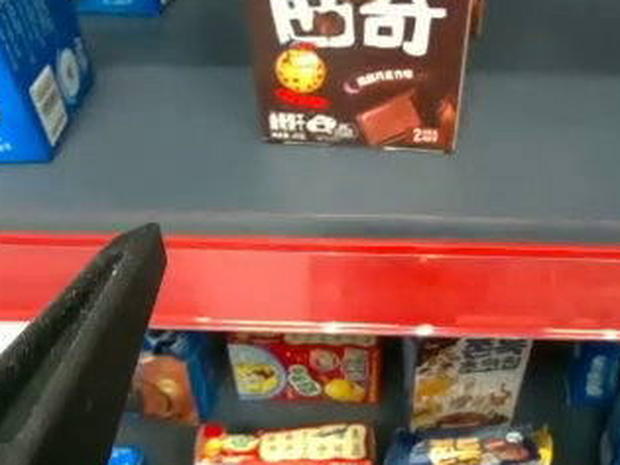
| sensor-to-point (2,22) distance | 27.1 centimetres |
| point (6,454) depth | 7.8 centimetres |
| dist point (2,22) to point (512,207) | 21.6 centimetres |
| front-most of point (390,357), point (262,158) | point (262,158) |
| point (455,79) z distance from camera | 26.9 centimetres |
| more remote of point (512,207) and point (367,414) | point (367,414) |
